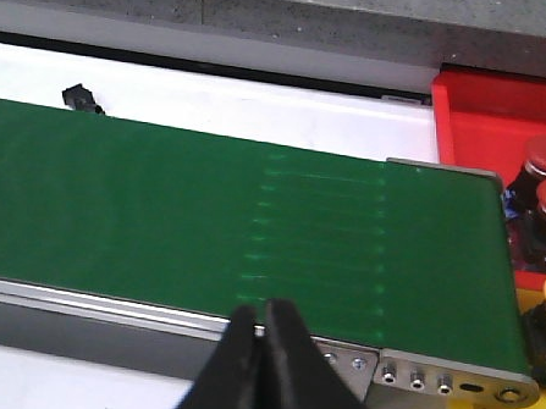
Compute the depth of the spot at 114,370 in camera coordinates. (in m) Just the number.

0.368

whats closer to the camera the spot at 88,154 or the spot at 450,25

spot at 88,154

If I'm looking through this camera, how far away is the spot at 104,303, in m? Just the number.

0.322

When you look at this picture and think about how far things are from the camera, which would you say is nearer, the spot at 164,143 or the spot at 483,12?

spot at 164,143

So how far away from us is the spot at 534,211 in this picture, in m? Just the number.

0.421

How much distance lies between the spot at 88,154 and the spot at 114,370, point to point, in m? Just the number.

0.139

